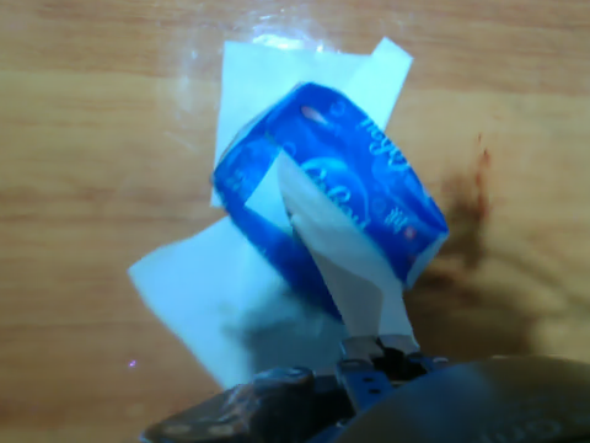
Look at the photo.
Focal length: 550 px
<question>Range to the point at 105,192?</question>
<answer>39.9cm</answer>
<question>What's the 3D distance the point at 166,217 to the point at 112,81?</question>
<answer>10.1cm</answer>
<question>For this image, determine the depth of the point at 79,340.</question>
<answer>41.6cm</answer>
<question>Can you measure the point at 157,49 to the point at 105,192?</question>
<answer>10.8cm</answer>
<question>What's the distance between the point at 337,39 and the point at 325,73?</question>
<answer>2.4cm</answer>
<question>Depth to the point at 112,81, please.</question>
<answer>38.8cm</answer>
